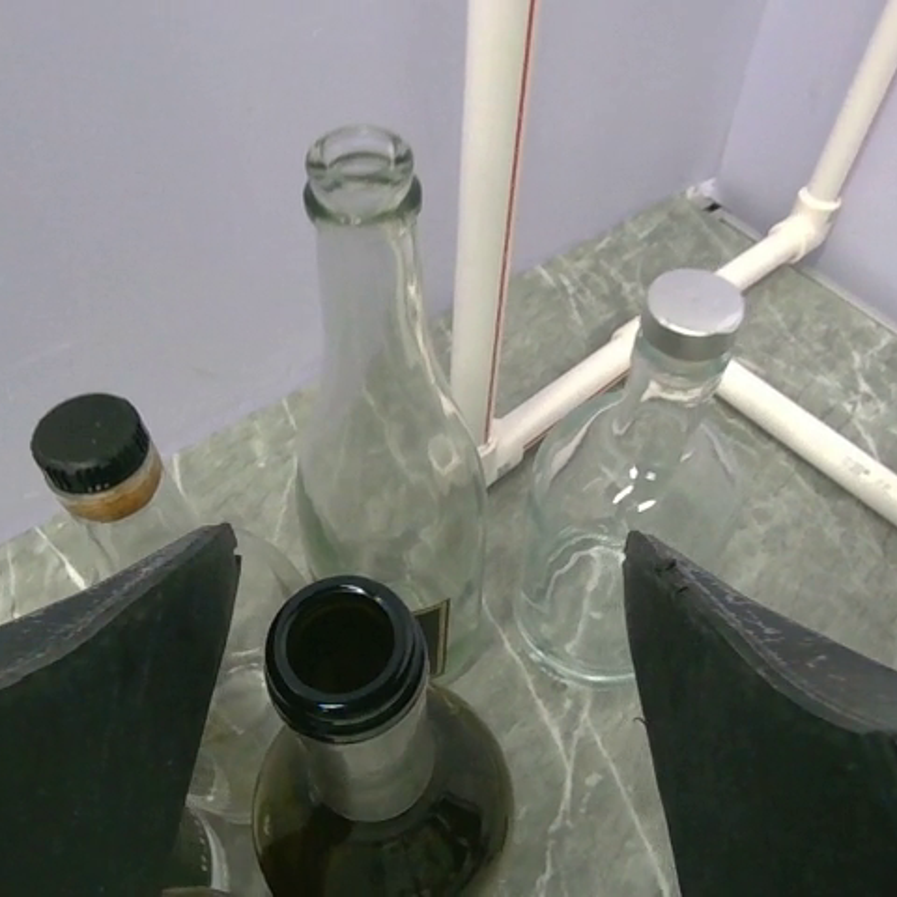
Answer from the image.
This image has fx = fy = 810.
(1) Which is it for the silver cap at (692, 318) to reach the bottle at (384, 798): farther from the camera, or closer to it?
Solution: Closer
(2) Would the bottle be described as being to the right of the gripper?
Solution: No
(3) Which horizontal direction does the black cap at (92, 438) take toward the bottle in this image, right or left?
Solution: Right
(4) Considering only the image, should the silver cap at (692, 318) be slid left or right to align with the gripper?
Solution: Left
(5) To place the black cap at (92, 438) at the bottle, would a person move it down or up in the picture?
Solution: Down
(6) Up or down in the image: which way must the silver cap at (692, 318) move to reach the bottle?
Solution: Down
